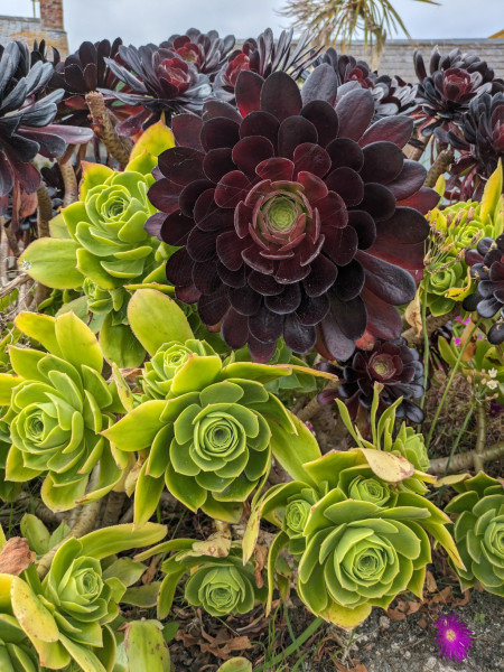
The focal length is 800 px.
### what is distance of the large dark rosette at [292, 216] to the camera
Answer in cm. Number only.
60.4

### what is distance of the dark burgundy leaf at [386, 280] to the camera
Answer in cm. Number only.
61.5

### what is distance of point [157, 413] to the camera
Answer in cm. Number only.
60.8

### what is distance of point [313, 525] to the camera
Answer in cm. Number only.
64.4

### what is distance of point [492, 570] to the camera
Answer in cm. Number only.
79.9

